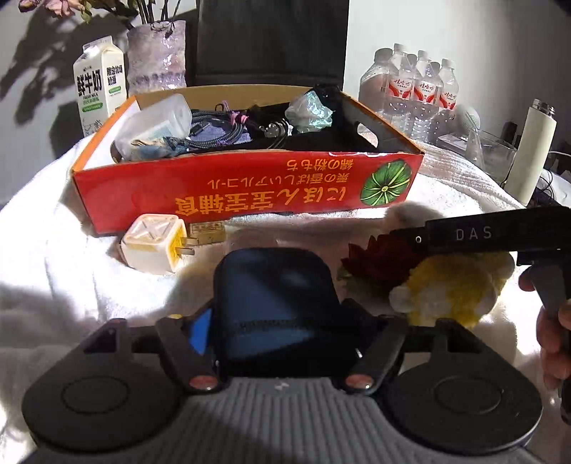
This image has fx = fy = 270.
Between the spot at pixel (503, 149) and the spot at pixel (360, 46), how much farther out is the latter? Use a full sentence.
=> From the camera, the spot at pixel (360, 46) is more distant than the spot at pixel (503, 149) by 152mm.
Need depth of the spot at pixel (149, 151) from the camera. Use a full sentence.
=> The range from the camera to the spot at pixel (149, 151) is 221mm.
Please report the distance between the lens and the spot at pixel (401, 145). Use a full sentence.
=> The image puts the spot at pixel (401, 145) at a depth of 263mm.
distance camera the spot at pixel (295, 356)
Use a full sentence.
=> The depth of the spot at pixel (295, 356) is 107mm.
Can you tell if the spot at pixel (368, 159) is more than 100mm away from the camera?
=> Yes
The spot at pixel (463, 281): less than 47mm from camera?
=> No
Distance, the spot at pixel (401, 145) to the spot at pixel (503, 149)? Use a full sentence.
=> A string stretched from the spot at pixel (401, 145) to the spot at pixel (503, 149) would measure 207mm.
